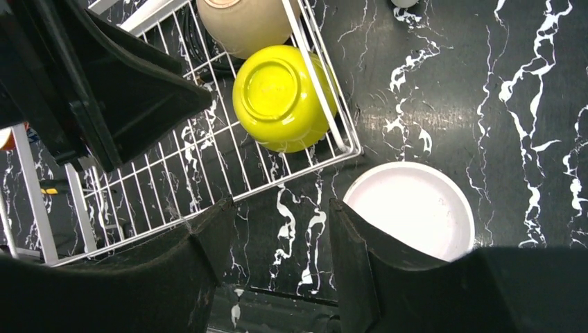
If you counted objects on each side of the photo's vertical midline, which side's count, left or right, would leave out the white bowl at x=403, y=195?
1: right 2: left
Answer: 2
Hit the white bowl at x=403, y=195 from its right side, as seen in the image: would it move toward the picture's middle?
1: no 2: yes
Answer: 2
